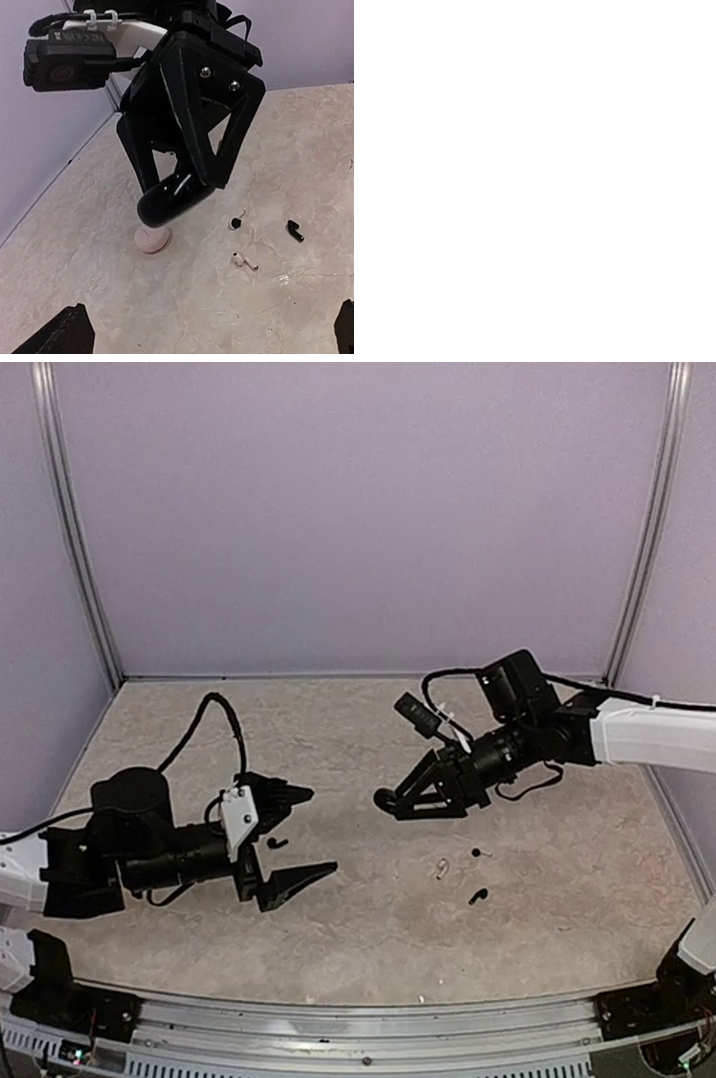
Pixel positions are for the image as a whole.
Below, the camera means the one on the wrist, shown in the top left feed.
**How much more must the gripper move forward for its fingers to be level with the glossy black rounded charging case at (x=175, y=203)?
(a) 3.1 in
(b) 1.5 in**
a

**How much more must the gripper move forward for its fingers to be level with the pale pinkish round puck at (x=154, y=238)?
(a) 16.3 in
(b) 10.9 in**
b

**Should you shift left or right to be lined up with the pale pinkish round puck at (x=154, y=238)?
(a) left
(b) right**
a

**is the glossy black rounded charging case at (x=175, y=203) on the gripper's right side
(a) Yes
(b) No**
b

